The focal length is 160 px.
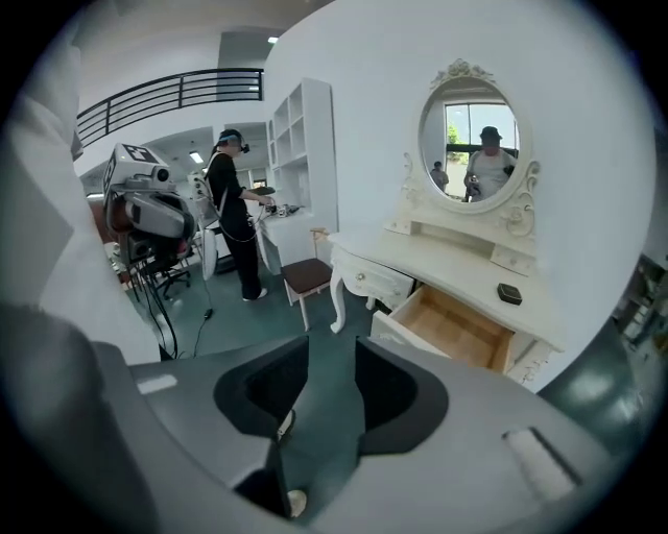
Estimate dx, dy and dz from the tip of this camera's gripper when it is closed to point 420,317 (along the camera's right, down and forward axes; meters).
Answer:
(0.297, 0.129, 0.376)

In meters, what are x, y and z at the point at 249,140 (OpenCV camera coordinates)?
(-2.031, -2.984, 2.957)

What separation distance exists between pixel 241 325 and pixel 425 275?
4.890 feet

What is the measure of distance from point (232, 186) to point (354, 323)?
4.904ft

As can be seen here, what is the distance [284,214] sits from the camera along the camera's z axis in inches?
55.38

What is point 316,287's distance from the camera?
1.065 meters

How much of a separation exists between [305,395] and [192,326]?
133.0 centimetres

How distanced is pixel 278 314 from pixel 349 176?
1373mm

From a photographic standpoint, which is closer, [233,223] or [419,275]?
[419,275]

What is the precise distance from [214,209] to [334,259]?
100.2 cm

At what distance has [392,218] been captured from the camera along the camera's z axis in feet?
2.658

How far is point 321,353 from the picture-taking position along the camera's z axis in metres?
1.054

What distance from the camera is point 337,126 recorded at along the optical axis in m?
1.080

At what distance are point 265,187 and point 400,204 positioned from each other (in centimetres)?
225.0

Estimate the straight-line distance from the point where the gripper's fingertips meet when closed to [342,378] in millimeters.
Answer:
1039

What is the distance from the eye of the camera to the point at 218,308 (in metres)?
1.471

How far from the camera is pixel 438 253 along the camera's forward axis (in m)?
0.573

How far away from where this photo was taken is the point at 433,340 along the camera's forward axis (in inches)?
15.55

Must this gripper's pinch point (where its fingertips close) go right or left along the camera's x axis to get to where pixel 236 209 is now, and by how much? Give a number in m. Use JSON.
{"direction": "left", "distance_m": 0.787}

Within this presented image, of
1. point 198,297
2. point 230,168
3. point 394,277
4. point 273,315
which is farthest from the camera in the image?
point 198,297

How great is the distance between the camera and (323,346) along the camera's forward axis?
1.101 metres

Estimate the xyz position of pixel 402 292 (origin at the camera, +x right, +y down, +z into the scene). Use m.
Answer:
(0.241, 0.102, 0.531)

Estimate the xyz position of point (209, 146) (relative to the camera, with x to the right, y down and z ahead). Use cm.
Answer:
(-290.4, -273.3, 257.4)

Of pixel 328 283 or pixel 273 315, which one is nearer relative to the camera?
pixel 328 283

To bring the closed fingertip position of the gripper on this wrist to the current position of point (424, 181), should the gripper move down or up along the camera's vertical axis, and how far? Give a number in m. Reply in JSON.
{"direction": "up", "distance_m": 0.478}

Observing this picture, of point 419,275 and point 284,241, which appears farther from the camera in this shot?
point 284,241

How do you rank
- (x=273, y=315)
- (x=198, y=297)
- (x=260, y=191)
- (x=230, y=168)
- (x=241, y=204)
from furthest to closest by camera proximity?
1. (x=260, y=191)
2. (x=198, y=297)
3. (x=273, y=315)
4. (x=241, y=204)
5. (x=230, y=168)
